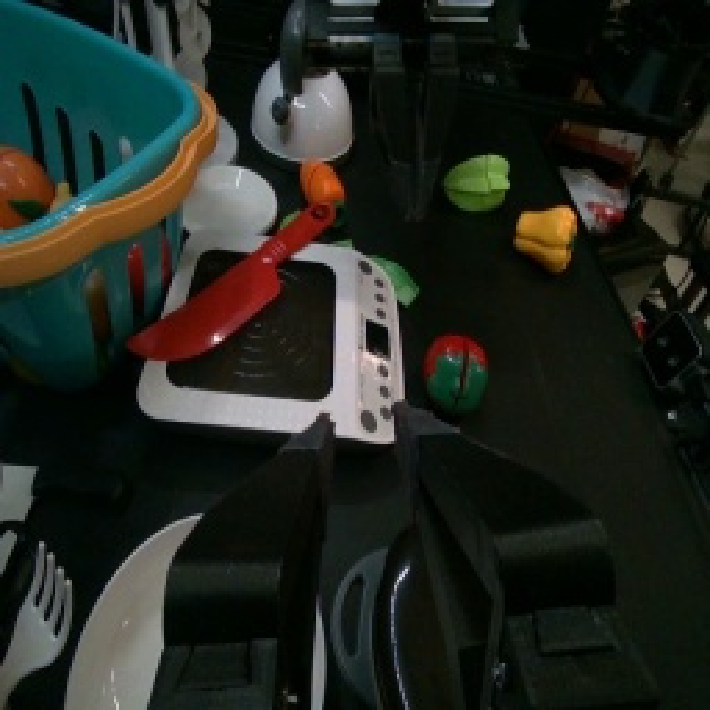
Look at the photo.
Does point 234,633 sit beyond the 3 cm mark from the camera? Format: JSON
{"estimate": true}
